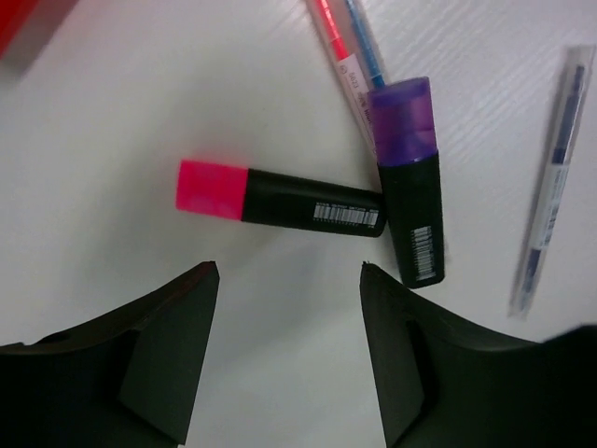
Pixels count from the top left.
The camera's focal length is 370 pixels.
(1) Would the gripper have to move left or right to meet the purple highlighter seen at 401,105?
Solution: Easy: right.
(2) distance from camera to the blue pen seen at 579,64 in cm?
Solution: Roughly 16.8 cm from the viewpoint.
(3) Left of the end effector or right of it, where's the blue pen seen at 579,64?
Solution: Right!
(4) Measured only along the gripper's pointing direction, how far away from the fingertips is the purple highlighter in cm?
Solution: It's 5.2 cm.
